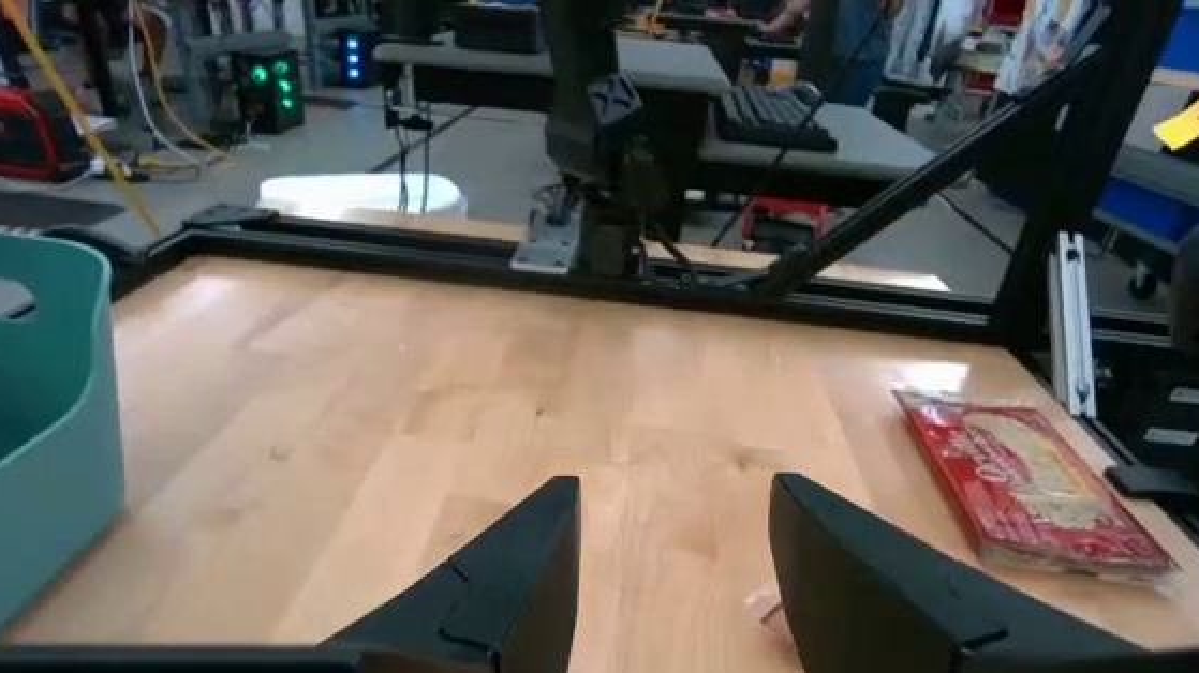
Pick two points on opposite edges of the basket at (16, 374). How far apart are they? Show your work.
Physical size ≈ 15.8 cm
Edges: (21, 236), (21, 609)
Size in pixels = 609 - 236 = 373 px
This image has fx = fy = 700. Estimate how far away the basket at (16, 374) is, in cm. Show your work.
Depth = focal length * physical size / size in pixels = 700 * 15.8 / 373 = 29.7 cm
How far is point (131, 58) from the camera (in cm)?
379.7
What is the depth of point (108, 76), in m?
3.808
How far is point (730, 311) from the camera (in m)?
0.611
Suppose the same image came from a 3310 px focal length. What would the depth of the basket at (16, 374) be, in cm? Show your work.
Depth = focal length * physical size / size in pixels = 3310 * 15.8 / 373 = 140.2 cm
